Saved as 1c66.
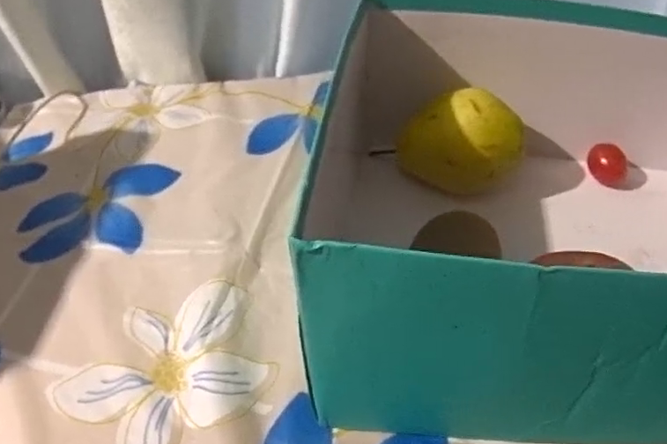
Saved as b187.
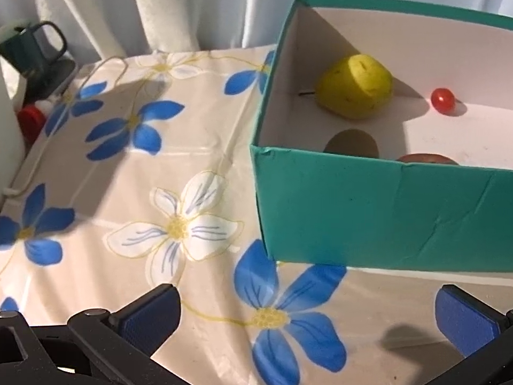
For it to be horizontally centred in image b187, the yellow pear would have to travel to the left.
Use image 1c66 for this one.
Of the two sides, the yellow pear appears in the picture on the right.
